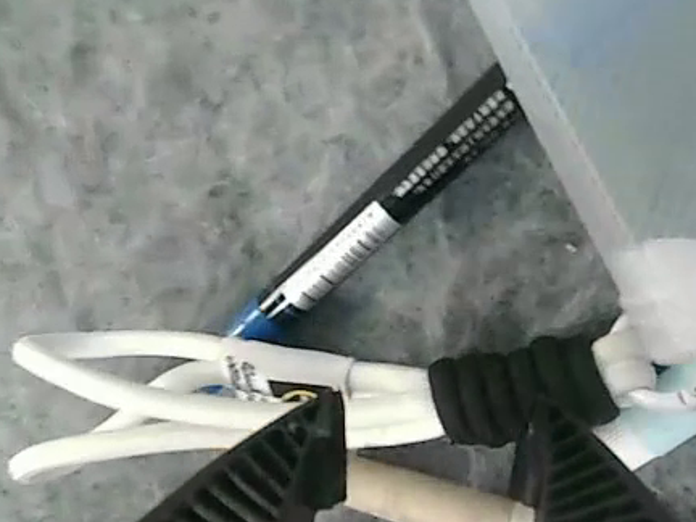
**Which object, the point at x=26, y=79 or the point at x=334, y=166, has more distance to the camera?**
Farther: the point at x=26, y=79

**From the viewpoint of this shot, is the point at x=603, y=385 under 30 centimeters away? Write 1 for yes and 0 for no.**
1

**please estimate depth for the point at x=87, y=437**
Estimated at 17.6 centimeters.

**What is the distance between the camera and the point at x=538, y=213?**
I'd say 15.1 centimeters.

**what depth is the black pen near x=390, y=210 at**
It's roughly 15.6 centimeters from the lens.

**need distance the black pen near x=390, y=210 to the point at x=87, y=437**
Roughly 9.0 centimeters.

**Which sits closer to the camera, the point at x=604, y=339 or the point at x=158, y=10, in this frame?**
Should be the point at x=604, y=339.

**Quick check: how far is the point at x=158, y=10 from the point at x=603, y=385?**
13.3 centimeters

